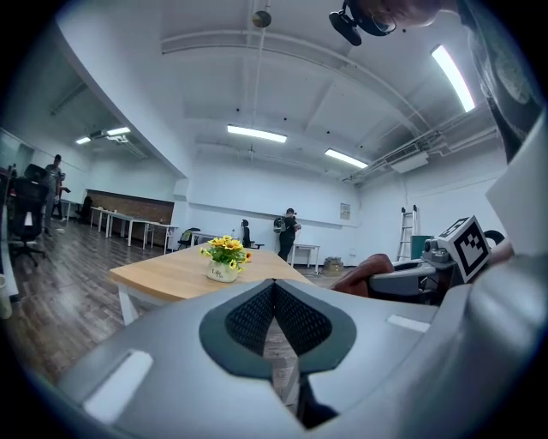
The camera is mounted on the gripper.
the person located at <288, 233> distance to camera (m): 3.21
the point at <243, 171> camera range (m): 3.67
